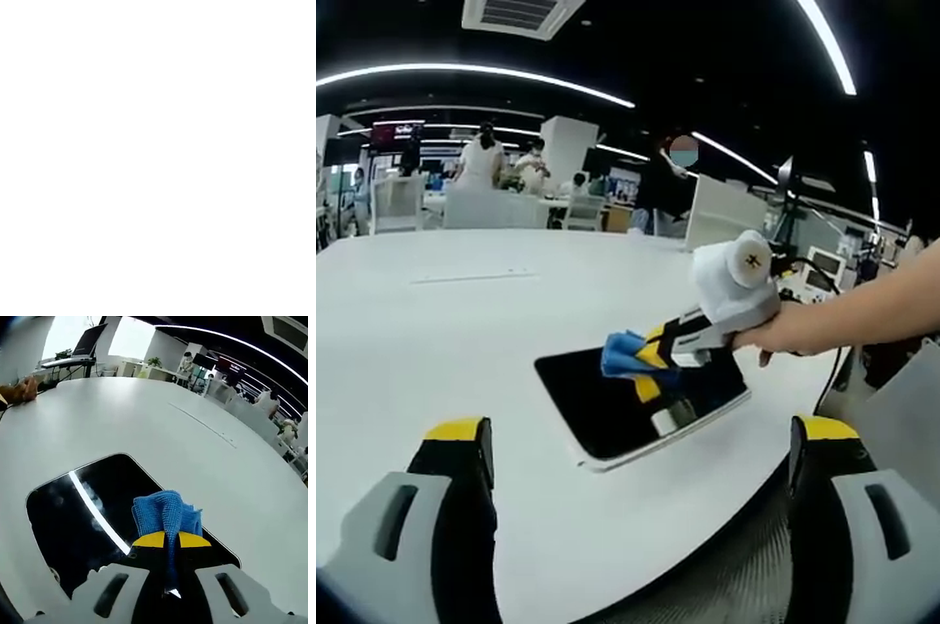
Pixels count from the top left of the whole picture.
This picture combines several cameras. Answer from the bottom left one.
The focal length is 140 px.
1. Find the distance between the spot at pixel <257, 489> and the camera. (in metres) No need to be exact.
Depth: 0.24 metres.
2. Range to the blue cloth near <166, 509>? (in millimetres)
Approximately 113 millimetres.
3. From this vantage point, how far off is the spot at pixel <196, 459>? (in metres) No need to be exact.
Roughly 0.24 metres from the viewpoint.
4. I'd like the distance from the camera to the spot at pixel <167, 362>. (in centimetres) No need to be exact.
I'd estimate 379 centimetres.
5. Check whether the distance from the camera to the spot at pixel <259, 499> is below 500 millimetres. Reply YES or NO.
YES.
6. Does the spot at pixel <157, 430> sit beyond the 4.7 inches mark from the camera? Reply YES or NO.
YES.
